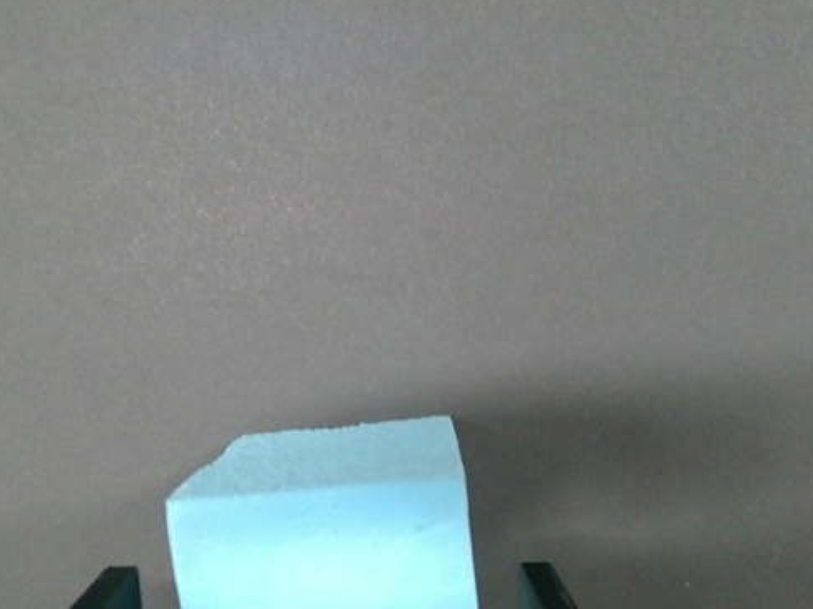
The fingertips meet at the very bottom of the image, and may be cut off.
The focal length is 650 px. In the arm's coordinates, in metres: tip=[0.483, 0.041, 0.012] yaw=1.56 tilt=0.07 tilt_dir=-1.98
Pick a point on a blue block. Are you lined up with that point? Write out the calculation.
Blue block: at (327, 598)
Where the gripper would land: (332, 607)
Error right in the picture ≈ 0.005 m
Error up in the picture ≈ 0.021 m
Picture right, in the arm's axes = (cos(yaw), sin(yaw)) = (cos(1.56), sin(1.56)) = (0.011, 1.000)
Picture up, in the arm's axes = (-sin(yaw), cos(yaw)) = (-1.000, 0.011)
Move = error right × picture right + error up × picture up = 0.005 × (0.011, 1.000) + 0.021 × (-1.000, 0.011) = (-0.021, 0.005) m
Goal = tip + move = (0.483, 0.041) + (-0.021, 0.005) = (0.462, 0.046) m
Distance to move = √((-0.021)² + 0.005²) = 0.022 m
Lined up (within 0.02 m)? 0.022 ≥ 0.02, so no
